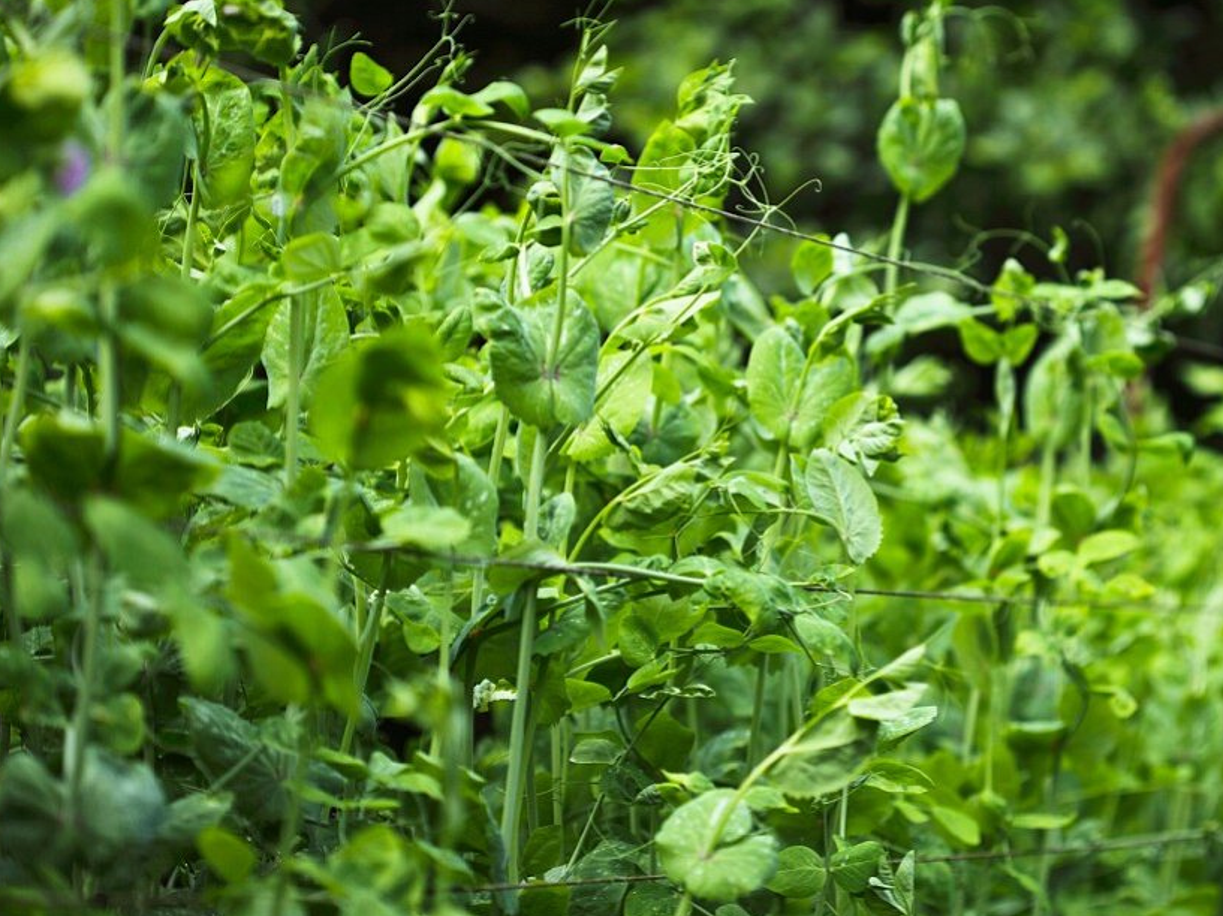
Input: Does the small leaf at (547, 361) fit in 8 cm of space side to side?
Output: Yes.
